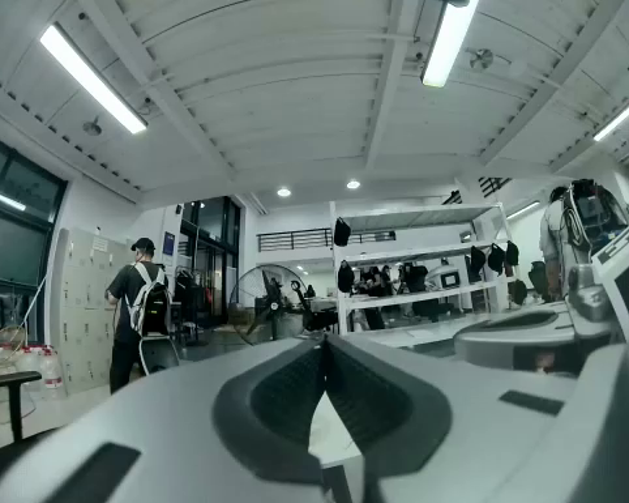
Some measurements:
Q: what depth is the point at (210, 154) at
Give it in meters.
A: 2.021 m.
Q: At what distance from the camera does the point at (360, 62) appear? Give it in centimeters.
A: 120.1 cm.
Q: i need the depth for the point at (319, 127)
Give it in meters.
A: 1.959 m.
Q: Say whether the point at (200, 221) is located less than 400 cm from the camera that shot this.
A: No.
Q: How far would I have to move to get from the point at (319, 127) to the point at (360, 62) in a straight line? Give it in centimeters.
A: 84.6 cm.
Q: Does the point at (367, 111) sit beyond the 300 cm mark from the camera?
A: No.
